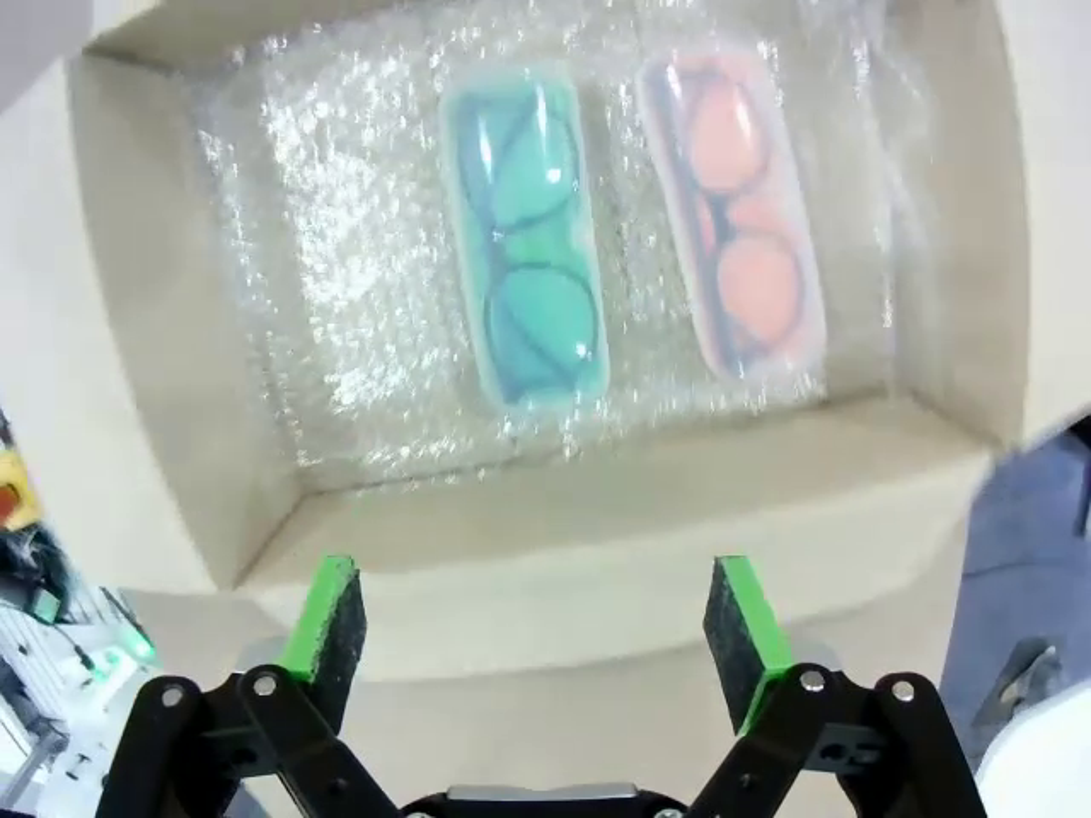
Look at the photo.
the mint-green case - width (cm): 6.0
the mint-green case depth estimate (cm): 25.6
